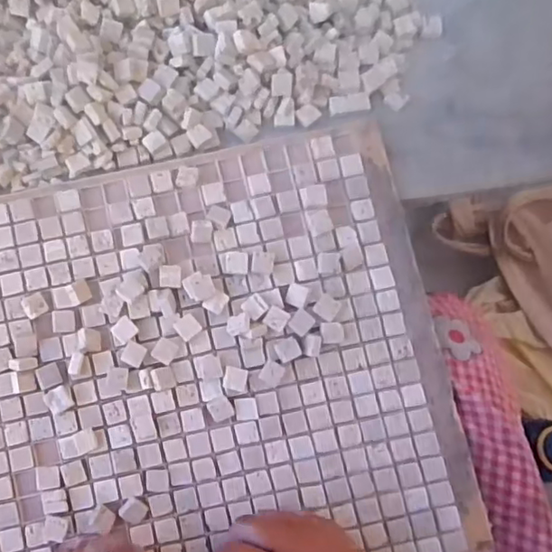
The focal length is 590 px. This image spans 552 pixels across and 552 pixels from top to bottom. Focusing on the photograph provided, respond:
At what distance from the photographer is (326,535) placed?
341 millimetres

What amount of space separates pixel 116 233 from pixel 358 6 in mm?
260

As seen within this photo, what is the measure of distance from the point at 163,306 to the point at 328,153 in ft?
0.557

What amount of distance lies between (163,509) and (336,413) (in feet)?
0.450

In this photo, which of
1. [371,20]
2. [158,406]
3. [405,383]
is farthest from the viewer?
[371,20]

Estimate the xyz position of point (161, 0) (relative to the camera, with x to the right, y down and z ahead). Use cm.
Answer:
(-9.1, -20.5, 46.7)

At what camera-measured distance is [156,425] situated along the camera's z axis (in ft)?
1.303

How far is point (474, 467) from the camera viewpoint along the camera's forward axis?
0.442 meters

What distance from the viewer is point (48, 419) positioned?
385mm

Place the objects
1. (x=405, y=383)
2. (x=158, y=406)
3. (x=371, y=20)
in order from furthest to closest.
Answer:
1. (x=371, y=20)
2. (x=405, y=383)
3. (x=158, y=406)

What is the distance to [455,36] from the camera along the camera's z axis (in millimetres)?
534

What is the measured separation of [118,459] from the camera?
387mm

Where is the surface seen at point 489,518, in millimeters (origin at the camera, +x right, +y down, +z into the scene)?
(144, 171, 435)

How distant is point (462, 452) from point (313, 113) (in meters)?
0.272

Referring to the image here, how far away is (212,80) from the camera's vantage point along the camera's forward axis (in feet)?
1.528

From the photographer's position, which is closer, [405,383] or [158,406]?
[158,406]

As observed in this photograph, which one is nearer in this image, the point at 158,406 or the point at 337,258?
the point at 158,406

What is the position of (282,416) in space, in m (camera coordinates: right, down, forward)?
(0.002, 0.100, 0.416)

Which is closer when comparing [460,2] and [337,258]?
[337,258]

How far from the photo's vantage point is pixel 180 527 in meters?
0.384

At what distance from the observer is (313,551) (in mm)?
329

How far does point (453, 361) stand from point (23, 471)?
323 millimetres
